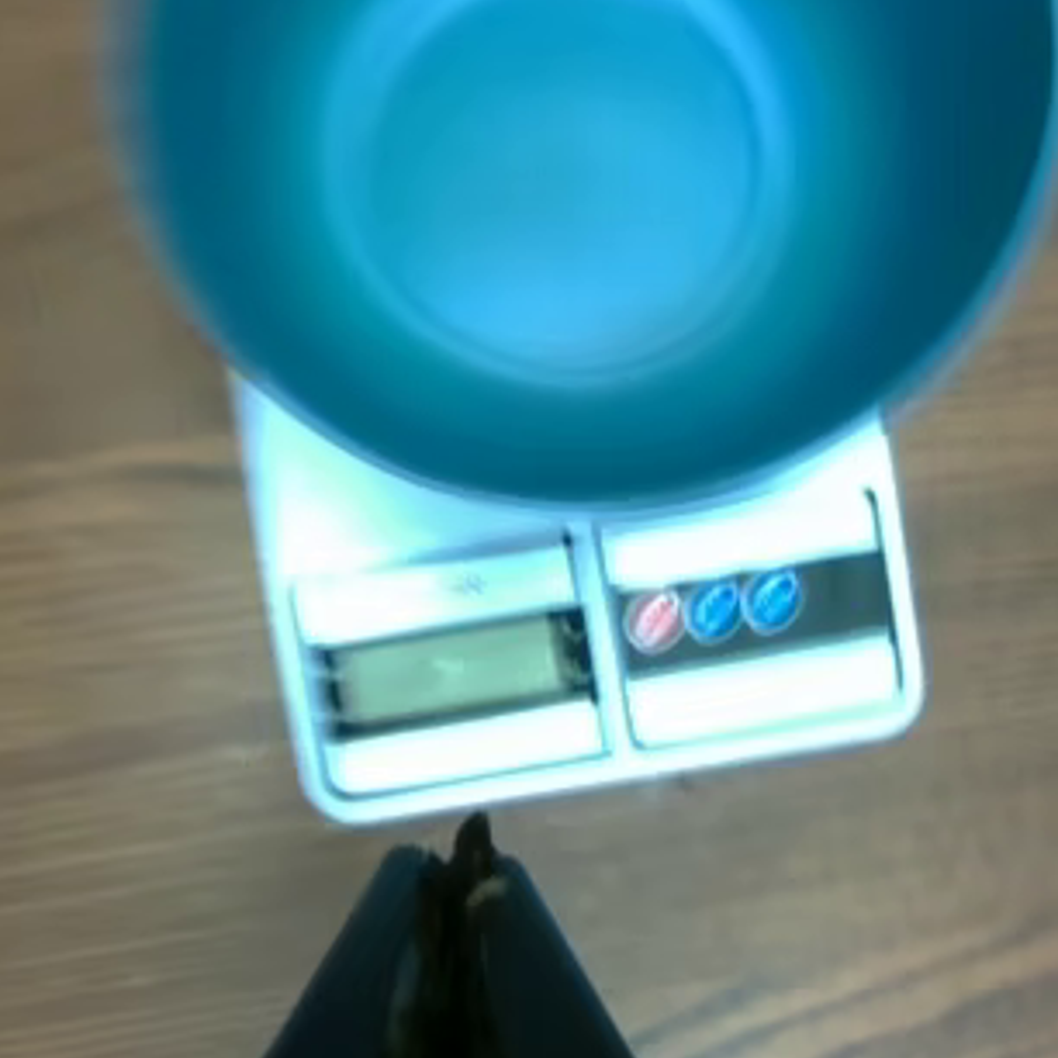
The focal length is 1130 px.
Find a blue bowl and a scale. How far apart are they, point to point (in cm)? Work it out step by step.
Blue bowl: pixel (596, 143), depth ≈ 26.4 cm
Scale: pixel (537, 655), depth ≈ 27.2 cm
Difference in the image plane ≈ 12.2 cm
Depth difference = 27.2 − 26.4 = 0.8 cm
Straight-line distance = √(difference in the image plane² + depth difference²) = √(12.2² + 0.8²) = 12.2 cm
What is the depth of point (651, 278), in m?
0.264
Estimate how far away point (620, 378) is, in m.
0.260
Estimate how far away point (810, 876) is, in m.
0.286
